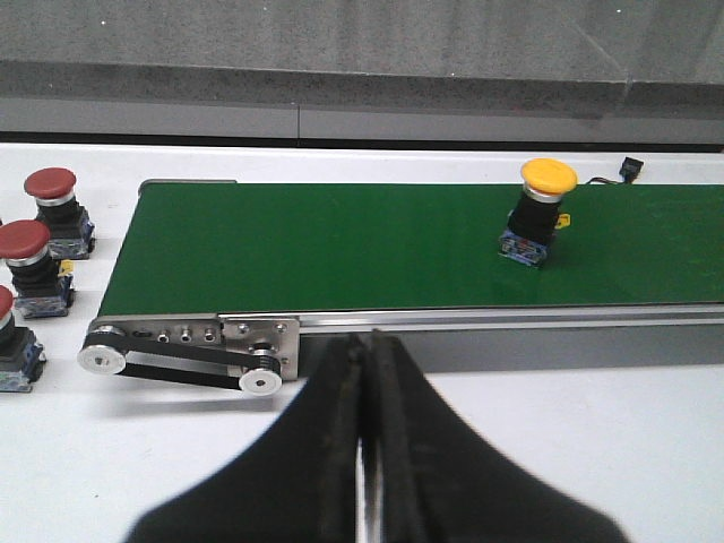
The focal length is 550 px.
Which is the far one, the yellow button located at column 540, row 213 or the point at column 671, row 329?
the point at column 671, row 329
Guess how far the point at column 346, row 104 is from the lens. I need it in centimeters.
62.0 centimeters
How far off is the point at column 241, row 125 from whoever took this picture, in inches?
24.8 inches
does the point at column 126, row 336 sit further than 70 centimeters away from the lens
no
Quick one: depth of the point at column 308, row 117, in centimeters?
63.2 centimeters
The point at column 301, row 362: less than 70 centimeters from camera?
yes
